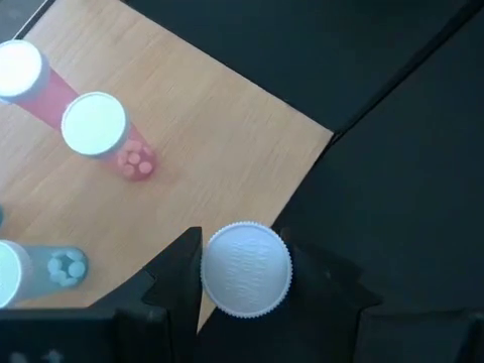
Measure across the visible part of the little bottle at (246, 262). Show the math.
Physical span ≈ 2.6 cm
Endpoints: (246, 222), (246, 318)
Span in the image = 318 - 222 = 96 px
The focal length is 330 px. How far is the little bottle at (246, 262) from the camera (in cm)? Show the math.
Depth = focal length × physical span / span in the image = 330 × 2.6 / 96 = 8.9 cm
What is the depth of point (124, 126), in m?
0.13
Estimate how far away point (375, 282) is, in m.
0.07
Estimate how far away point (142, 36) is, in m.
0.20
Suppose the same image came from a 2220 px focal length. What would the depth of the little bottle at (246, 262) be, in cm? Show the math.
Depth = focal length × physical span / span in the image = 2220 × 2.6 / 96 = 60.1 cm
